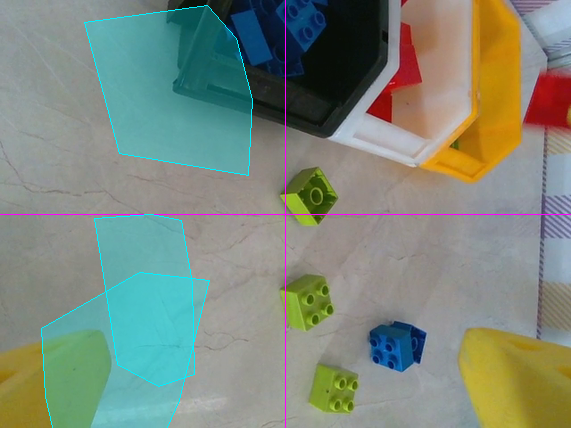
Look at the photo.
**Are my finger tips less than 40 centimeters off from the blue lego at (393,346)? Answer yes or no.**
yes

